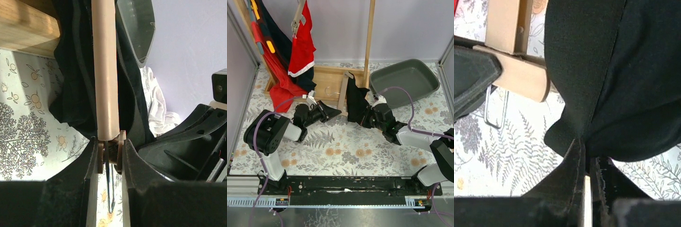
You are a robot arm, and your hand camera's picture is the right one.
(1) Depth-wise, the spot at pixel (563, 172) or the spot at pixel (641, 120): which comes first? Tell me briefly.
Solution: The spot at pixel (563, 172), it seems.
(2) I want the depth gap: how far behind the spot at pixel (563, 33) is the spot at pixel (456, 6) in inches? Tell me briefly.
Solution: 11.7 inches more distance.
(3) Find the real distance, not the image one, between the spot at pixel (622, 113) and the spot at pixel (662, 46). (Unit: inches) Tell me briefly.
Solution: Roughly 1.5 inches.
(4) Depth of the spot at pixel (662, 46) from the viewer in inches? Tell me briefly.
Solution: Roughly 5.6 inches from the viewpoint.
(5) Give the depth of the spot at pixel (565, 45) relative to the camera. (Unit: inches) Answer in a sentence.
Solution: It's about 5.9 inches away.
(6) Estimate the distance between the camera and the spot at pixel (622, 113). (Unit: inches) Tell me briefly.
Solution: Roughly 5.6 inches from the viewpoint.
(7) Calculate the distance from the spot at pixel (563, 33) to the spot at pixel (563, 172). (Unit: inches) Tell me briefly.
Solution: About 3.0 inches, straight-line.
